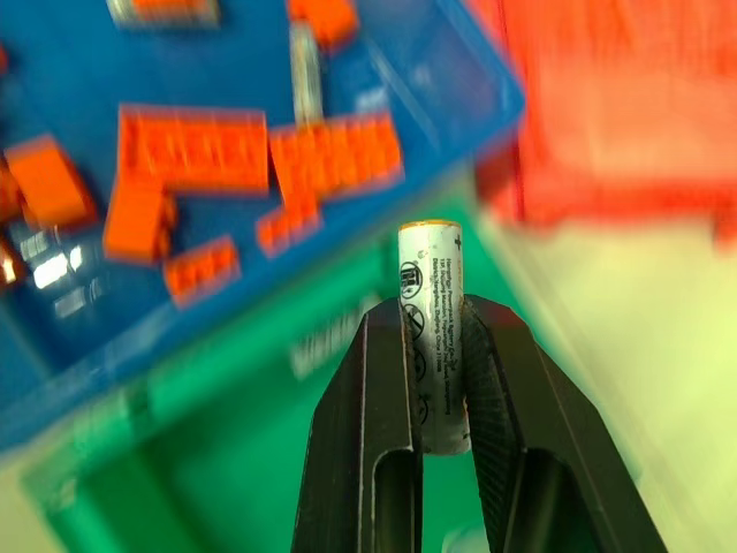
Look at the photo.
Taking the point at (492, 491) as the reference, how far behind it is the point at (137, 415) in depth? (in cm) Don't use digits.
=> six centimetres
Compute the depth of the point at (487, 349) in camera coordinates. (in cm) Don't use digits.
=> seven centimetres
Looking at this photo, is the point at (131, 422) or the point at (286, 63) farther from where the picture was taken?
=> the point at (286, 63)
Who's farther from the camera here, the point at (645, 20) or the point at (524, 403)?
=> the point at (645, 20)
